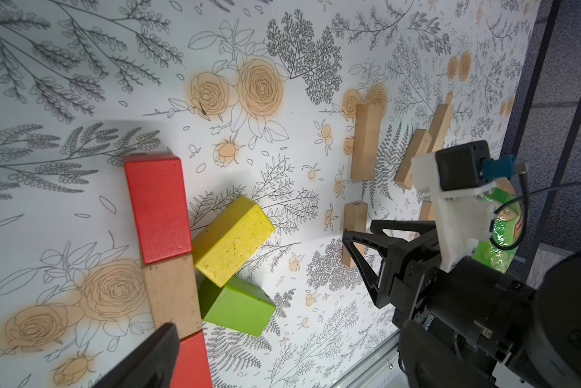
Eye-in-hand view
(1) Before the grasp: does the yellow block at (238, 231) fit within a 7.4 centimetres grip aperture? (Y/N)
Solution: Y
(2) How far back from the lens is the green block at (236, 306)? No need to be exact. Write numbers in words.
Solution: eighteen centimetres
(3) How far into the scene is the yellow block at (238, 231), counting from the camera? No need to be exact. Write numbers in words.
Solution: seventeen centimetres
